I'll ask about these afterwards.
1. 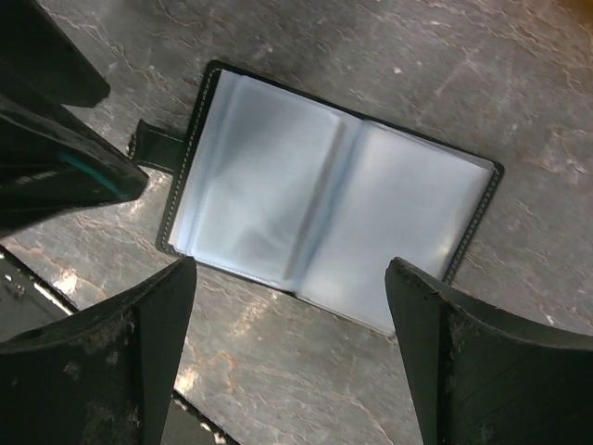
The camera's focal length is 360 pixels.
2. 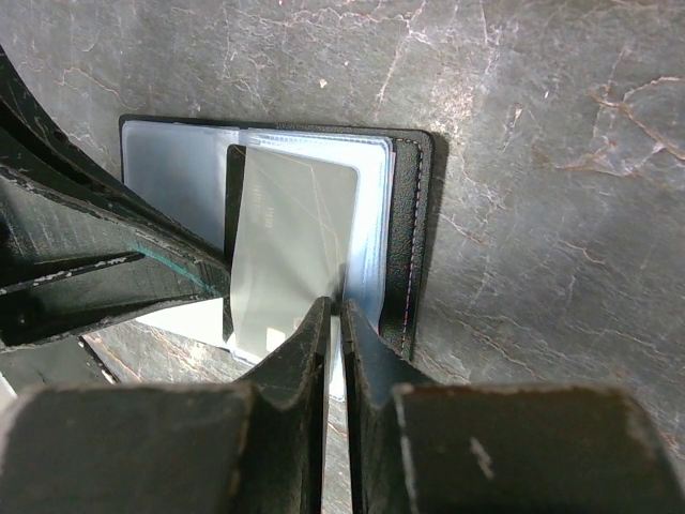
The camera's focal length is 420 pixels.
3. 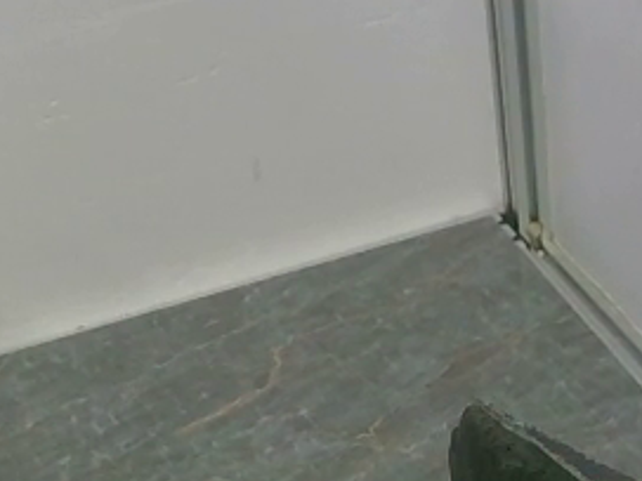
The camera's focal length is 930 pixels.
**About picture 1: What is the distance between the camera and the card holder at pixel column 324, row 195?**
~7.1 inches.

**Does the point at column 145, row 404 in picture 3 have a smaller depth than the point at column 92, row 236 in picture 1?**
Nope.

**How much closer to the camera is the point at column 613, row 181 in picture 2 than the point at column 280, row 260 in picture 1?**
3.2 inches.

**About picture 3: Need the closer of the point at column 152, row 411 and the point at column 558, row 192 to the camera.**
The point at column 152, row 411.

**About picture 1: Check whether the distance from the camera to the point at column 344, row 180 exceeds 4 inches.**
Yep.

